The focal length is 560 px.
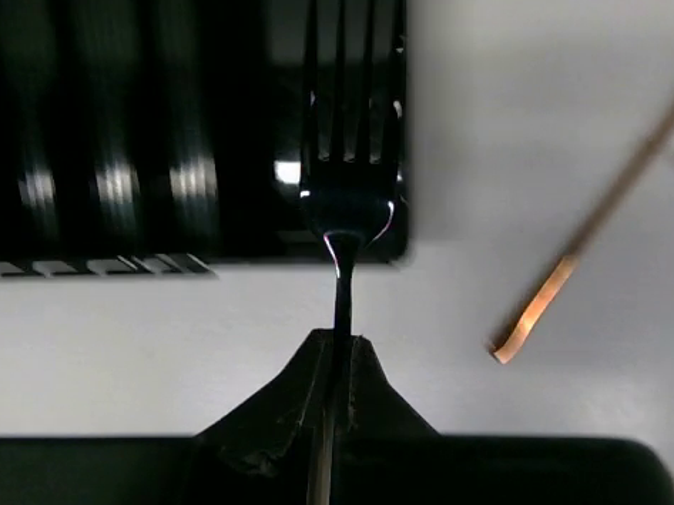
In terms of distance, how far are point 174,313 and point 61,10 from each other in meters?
0.154

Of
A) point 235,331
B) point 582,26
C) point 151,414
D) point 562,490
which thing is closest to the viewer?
point 562,490

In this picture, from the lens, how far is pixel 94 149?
0.887 feet

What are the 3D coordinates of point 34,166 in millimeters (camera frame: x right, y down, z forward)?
(-145, -41, 277)

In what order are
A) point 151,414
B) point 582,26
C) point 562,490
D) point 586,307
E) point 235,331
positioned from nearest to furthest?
point 562,490 < point 582,26 < point 586,307 < point 235,331 < point 151,414

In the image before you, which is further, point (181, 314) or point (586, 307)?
point (181, 314)

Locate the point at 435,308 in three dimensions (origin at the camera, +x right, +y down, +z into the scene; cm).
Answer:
(5.0, 2.9, 28.0)

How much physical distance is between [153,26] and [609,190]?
0.220 meters

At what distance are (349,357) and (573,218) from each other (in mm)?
179

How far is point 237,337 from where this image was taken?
30.5 cm

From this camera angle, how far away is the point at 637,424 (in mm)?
271

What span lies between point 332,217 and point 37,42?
20.2cm

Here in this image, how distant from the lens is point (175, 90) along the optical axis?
0.261 m

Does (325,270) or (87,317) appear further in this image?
(87,317)

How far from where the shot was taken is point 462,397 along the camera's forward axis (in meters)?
0.287

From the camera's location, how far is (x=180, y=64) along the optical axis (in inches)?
10.22

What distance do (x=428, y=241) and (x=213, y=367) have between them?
0.452 ft

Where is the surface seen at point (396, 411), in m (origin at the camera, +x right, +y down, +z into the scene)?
(0.010, 0.026, 0.090)

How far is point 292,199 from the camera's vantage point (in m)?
0.259

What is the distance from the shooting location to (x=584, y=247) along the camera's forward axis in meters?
0.261

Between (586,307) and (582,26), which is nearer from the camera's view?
(582,26)

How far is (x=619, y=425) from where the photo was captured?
0.273 m

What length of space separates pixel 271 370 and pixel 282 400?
21.4 centimetres
